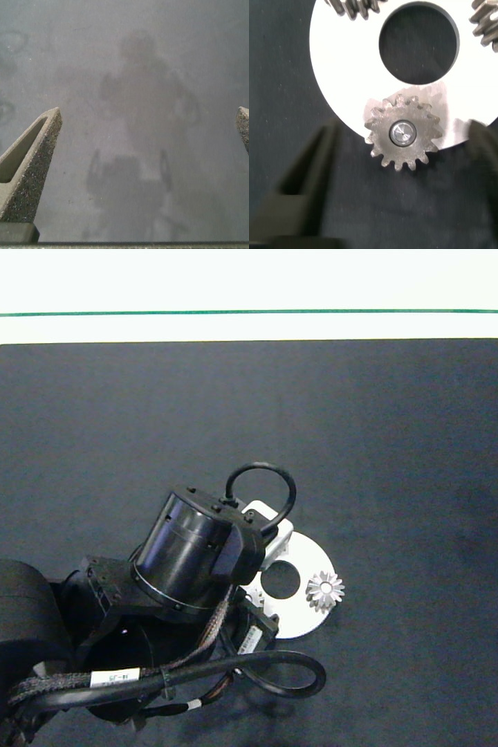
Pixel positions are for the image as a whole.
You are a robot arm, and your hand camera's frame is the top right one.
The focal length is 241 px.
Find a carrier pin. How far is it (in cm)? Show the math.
Position in the image: (402, 133)
Edge pixels: (389, 133), (416, 133)
Apparent size = 416 - 389 = 27 px
Actual size ~ 1.4 cm
Depth = focal length * actual size / apparent size = 241 * 1.4 / 27 = 12.5 cm
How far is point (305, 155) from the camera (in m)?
0.094
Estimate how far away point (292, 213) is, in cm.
7.1
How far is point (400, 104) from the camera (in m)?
0.124
